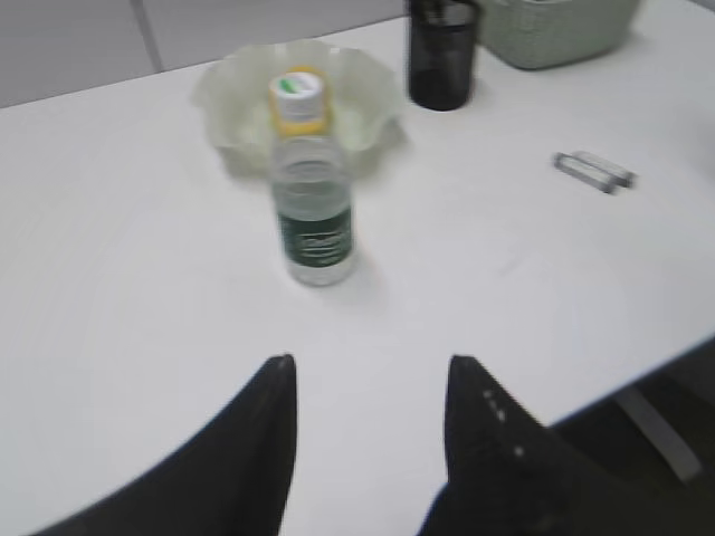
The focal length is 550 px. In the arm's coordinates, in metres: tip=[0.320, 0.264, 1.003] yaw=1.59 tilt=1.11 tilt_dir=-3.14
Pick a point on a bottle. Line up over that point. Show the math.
Bottle: at (315, 201)
Where the gripper would land: below the image
Gap right in the image ≈ -0.030 m
Gap up in the image ≈ 0.224 m
Image right, in the arm's axes = (cos(yaw), sin(yaw)) = (cos(1.59), sin(1.59)) = (-0.019, 1.000)
Image up, in the arm's axes = (-sin(yaw), cos(yaw)) = (-1.000, -0.019)
Move = gap right × image right + gap up × image up = -0.030 × (-0.019, 1.000) + 0.224 × (-1.000, -0.019) = (-0.223, -0.034) m
Goal = tip + move = (0.320, 0.264) + (-0.223, -0.034) = (0.097, 0.230) m
Length of the move = √((-0.223)² + (-0.034)²) = 0.226 m
Lined up to begin with (within 0.02 m)? 0.226 ≥ 0.02, so no
